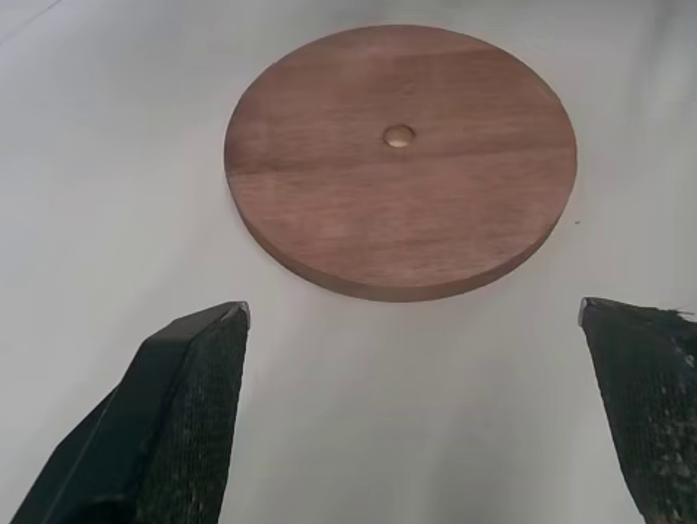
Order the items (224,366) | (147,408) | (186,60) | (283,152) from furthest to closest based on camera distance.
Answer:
(186,60) > (283,152) > (224,366) > (147,408)

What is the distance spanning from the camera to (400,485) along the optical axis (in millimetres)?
165

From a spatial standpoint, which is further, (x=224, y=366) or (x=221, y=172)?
(x=221, y=172)

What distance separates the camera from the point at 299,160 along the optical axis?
22.5 cm

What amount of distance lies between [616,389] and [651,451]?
0.014 metres

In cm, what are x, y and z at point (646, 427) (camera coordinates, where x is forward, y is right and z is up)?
(7.8, 4.2, -2.3)

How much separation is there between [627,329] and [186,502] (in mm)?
66

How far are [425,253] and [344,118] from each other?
0.073 meters

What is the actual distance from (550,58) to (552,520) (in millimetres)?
202

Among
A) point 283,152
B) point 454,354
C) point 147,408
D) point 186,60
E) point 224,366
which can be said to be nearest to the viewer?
point 147,408

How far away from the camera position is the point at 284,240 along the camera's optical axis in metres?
0.206

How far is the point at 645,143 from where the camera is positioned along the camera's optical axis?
0.766 feet

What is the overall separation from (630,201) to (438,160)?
76 millimetres

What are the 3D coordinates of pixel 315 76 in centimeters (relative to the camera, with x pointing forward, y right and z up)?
(25.0, -1.4, 8.0)

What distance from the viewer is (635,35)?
269mm

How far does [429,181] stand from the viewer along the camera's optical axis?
0.216m

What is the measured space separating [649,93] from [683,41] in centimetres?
4.4

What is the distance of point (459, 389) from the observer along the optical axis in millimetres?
181

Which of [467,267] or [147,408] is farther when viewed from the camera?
[467,267]

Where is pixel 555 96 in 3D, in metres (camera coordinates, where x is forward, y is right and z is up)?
(0.237, 0.086, 0.069)

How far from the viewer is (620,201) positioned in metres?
0.218

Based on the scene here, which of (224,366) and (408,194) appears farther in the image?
(408,194)

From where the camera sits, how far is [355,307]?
19.9cm
